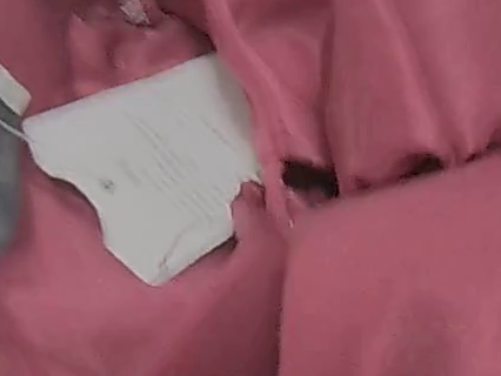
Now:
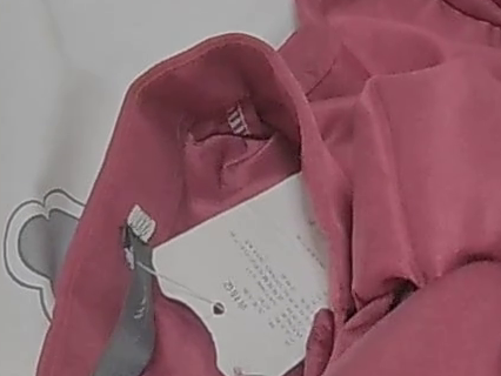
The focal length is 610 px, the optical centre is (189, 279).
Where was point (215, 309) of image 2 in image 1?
[104, 186]
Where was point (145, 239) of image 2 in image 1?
[12, 105]
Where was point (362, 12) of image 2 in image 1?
out of view
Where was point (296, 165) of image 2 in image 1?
[206, 46]
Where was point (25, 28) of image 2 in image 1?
out of view
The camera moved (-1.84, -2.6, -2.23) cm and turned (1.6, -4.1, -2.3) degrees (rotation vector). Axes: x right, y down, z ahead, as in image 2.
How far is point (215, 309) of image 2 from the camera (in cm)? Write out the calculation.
Same point in image 1: (104, 186)
Lens distortion: small
With the camera's turn undone = (104, 186) rotated by (-1.6, 4.1, 2.3) degrees = (152, 202)
Shift in y = 202 - 309 = -107 px
Pixels from centre = 202 - 279 = -77 px
Depth = (focal length * move down - pixels from centre * move ahead) / shift = (610 * (-2.6) - (-77) * (-2.23)) / (-107) = (-1586 - 171.71) / (-107) = -1757.71 / (-107) = 16.4 cm
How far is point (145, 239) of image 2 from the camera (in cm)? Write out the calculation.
Same point in image 1: (12, 105)
Lens distortion: too large to triangulate
Estimated depth ~ 16.2 cm
